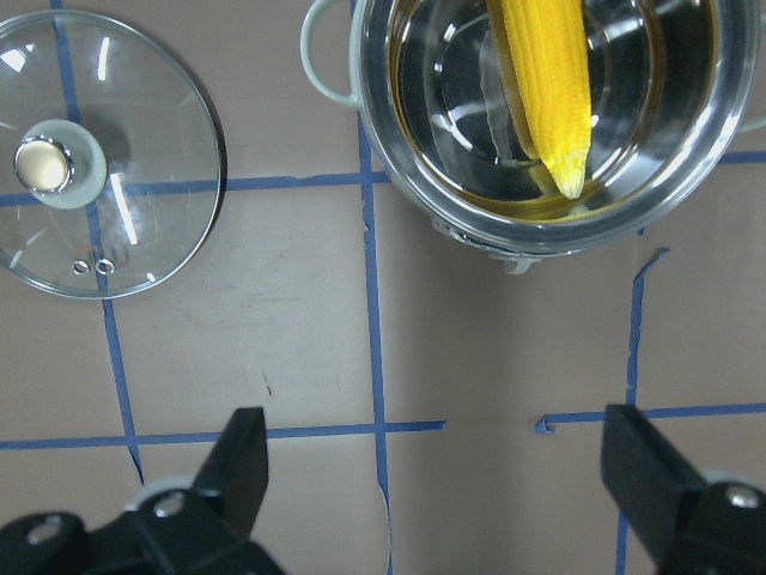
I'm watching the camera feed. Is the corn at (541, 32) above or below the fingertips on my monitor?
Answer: above
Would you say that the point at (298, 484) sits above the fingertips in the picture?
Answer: no
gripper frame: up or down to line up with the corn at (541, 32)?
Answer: up
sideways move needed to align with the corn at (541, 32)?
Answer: 0.082 m right
